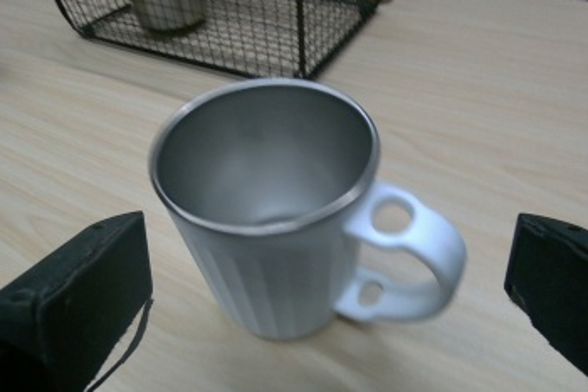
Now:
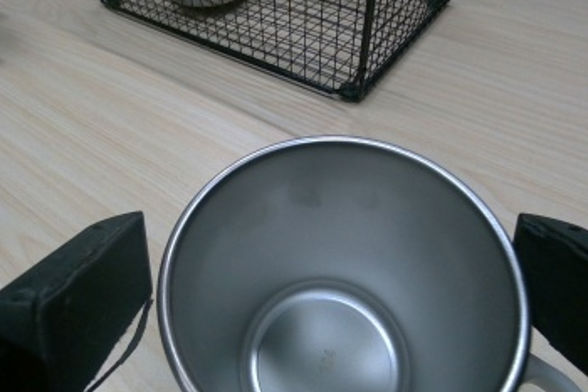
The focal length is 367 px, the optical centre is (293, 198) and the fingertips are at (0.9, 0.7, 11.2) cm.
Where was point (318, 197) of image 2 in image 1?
[261, 134]
